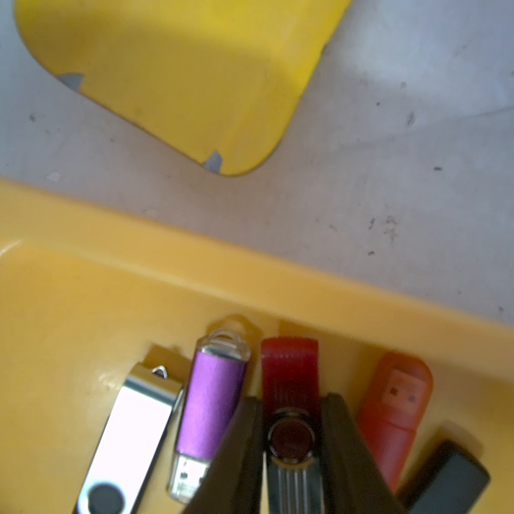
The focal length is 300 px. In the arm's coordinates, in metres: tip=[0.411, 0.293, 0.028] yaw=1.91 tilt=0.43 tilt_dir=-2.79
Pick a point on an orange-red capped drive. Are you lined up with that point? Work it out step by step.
Orange-red capped drive: at (399, 401)
Going straight down, the gripper lands at: (291, 413)
Error right in the image ≈ 0.034 m
Error up in the image ≈ 0.004 m
Image right, in the arm's axes = (cos(yaw), sin(yaw)) = (cos(1.91), sin(1.91)) = (-0.333, 0.943)
Image up, in the arm's axes = (-sin(yaw), cos(yaw)) = (-0.943, -0.333)
Move = error right * image right + error up * image up = 0.034 * (-0.333, 0.943) + 0.004 * (-0.943, -0.333) = (-0.015, 0.031) m
Target = tip + move = (0.411, 0.293) + (-0.015, 0.031) = (0.396, 0.324) m
Length of the move = sqrt((-0.015)^2 + 0.031^2) = 0.034 m
Lined up (within 0.02 m)? 0.034 >= 0.02, so no
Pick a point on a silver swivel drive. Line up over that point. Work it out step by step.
Silver swivel drive: at (135, 433)
Going straight down, the gripper lands at: (291, 413)
Error right in the image ≈ -0.051 m
Error up in the image ≈ -0.009 m
Image right, in the arm's axes = (cos(yaw), sin(yaw)) = (cos(1.91), sin(1.91)) = (-0.333, 0.943)
Image up, in the arm's axes = (-sin(yaw), cos(yaw)) = (-0.943, -0.333)
Move = error right * image right + error up * image up = -0.051 * (-0.333, 0.943) + (-0.009) * (-0.943, -0.333) = (0.025, -0.045) m
Target = tip + move = (0.411, 0.293) + (0.025, -0.045) = (0.436, 0.248) m
Length of the move = sqrt(0.025^2 + (-0.045)^2) = 0.051 m
Lined up to begin with (within 0.02 m)? 0.051 >= 0.02, so no
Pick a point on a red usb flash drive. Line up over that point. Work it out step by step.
Red usb flash drive: at (289, 368)
Going straight down, the gripper lands at: (291, 413)
Error right in the image ≈ -0.001 m
Error up in the image ≈ 0.017 m
Image right, in the arm's axes = (cos(yaw), sin(yaw)) = (cos(1.91), sin(1.91)) = (-0.333, 0.943)
Image up, in the arm's axes = (-sin(yaw), cos(yaw)) = (-0.943, -0.333)
Move = error right * image right + error up * image up = -0.001 * (-0.333, 0.943) + 0.017 * (-0.943, -0.333) = (-0.016, -0.007) m
Target = tip + move = (0.411, 0.293) + (-0.016, -0.007) = (0.395, 0.286) m
Length of the move = sqrt((-0.016)^2 + (-0.007)^2) = 0.017 m
Lined up to begin with (within 0.02 m)? 0.017 < 0.02, so yes
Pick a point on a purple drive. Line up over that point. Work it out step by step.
Purple drive: at (214, 401)
Going straight down, the gripper lands at: (291, 413)
Error right in the image ≈ -0.024 m
Error up in the image ≈ 0.003 m
Image right, in the arm's axes = (cos(yaw), sin(yaw)) = (cos(1.91), sin(1.91)) = (-0.333, 0.943)
Image up, in the arm's axes = (-sin(yaw), cos(yaw)) = (-0.943, -0.333)
Move = error right * image right + error up * image up = -0.024 * (-0.333, 0.943) + 0.003 * (-0.943, -0.333) = (0.005, -0.024) m
Target = tip + move = (0.411, 0.293) + (0.005, -0.024) = (0.416, 0.269) m
Length of the move = sqrt(0.005^2 + (-0.024)^2) = 0.025 m
Lined up to begin with (within 0.02 m)? 0.025 >= 0.02, so no
